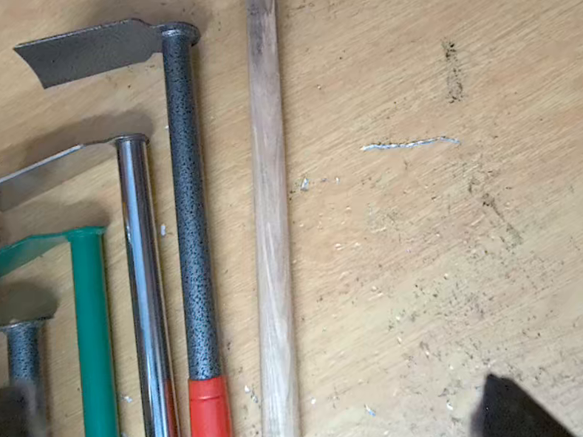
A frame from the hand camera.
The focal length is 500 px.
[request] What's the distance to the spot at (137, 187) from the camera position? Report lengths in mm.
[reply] about 352 mm
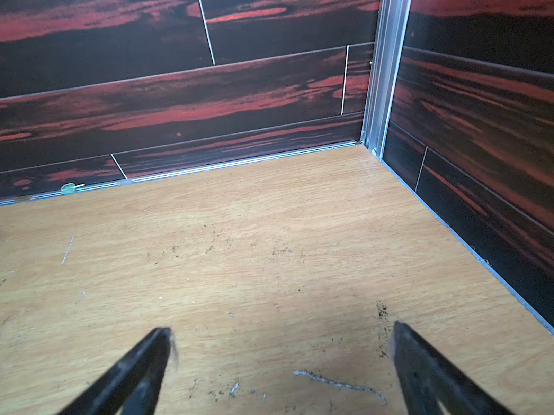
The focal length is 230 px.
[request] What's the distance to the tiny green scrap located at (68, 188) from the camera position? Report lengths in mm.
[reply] about 449 mm
